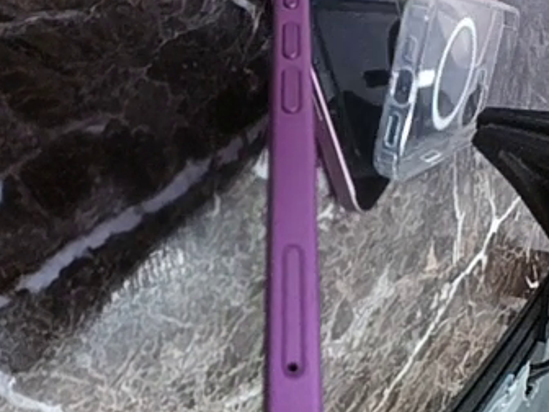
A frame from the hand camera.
<question>From this vantage point, how far off is pixel (105, 327)?
A) 6 in
B) 4 in</question>
<answer>A</answer>
<question>Need depth of pixel (156, 30) from the camera.</question>
<answer>6 in</answer>
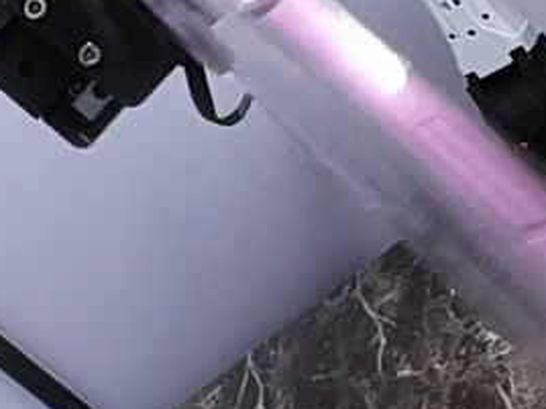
<question>From this vantage point, how far off is pixel (115, 348)?
A) 20 in
B) 39 in</question>
<answer>B</answer>
<question>Need depth of pixel (166, 312) from the camera.
A) 4 in
B) 18 in
C) 8 in
D) 38 in</question>
<answer>D</answer>
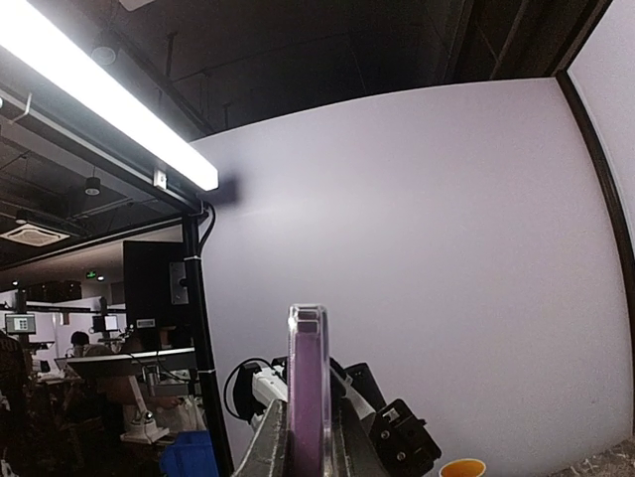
<question>From this vantage point, how far off is pixel (354, 36)?
A) 153 in
B) 219 in
C) 107 in
D) 314 in</question>
<answer>C</answer>
<question>Need depth of pixel (152, 81) from the camera.
A) 570 in
B) 306 in
C) 164 in
D) 88 in</question>
<answer>D</answer>
